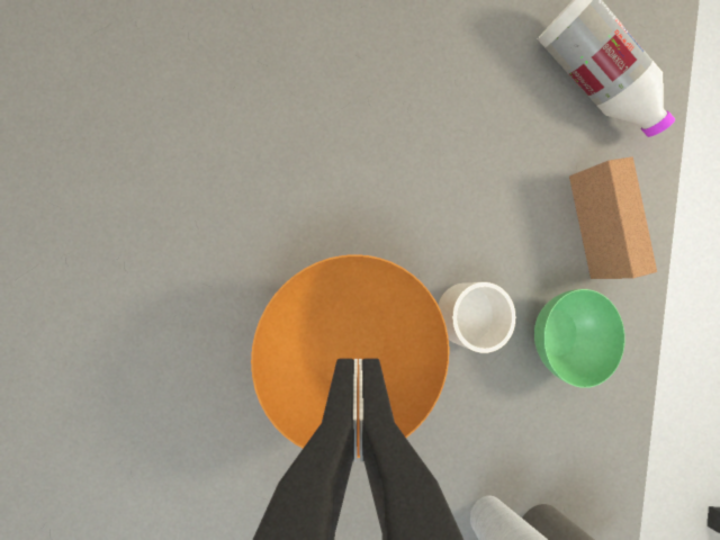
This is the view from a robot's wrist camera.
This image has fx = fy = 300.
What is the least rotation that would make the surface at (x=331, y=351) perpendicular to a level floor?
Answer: 90 degrees
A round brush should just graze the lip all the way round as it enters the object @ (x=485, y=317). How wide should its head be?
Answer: 67 millimeters
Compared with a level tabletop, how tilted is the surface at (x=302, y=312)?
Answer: 40 degrees
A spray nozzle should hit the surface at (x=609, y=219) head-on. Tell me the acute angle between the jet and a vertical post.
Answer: 90 degrees
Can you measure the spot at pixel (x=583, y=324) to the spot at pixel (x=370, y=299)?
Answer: 290 millimeters
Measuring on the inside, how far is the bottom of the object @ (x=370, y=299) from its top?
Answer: 65 millimeters
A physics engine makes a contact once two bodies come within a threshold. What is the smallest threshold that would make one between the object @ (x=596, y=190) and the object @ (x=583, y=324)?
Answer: 33 millimeters
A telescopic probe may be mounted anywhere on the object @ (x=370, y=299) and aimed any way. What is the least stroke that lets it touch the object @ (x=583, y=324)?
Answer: 137 millimeters
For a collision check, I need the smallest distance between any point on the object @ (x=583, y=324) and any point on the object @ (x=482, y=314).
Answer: 38 millimeters
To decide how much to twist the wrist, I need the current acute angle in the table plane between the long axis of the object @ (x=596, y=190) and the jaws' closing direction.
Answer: 79 degrees
